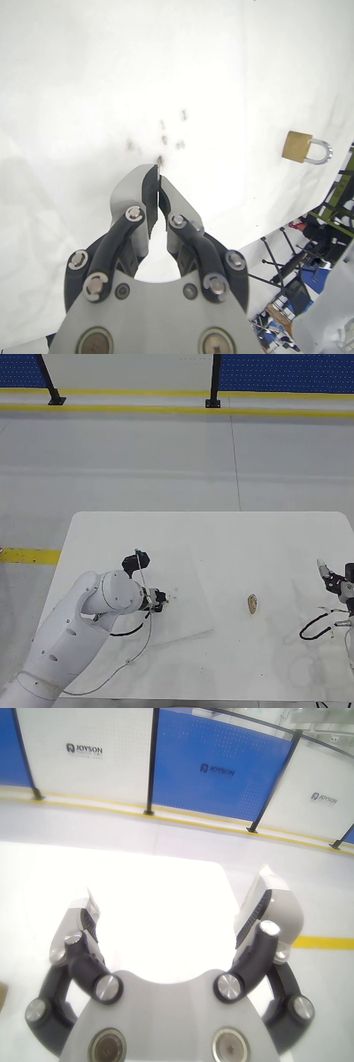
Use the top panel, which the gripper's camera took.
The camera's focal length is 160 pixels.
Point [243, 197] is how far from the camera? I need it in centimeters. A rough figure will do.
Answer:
Roughly 28 centimeters.
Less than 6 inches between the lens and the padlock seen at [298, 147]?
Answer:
No
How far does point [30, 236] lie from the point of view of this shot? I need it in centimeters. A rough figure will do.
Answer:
12 centimeters or so.
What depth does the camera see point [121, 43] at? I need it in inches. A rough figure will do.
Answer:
About 4 inches from the camera.
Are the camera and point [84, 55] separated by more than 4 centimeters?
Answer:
Yes
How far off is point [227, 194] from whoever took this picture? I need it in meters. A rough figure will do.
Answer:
0.25 meters.
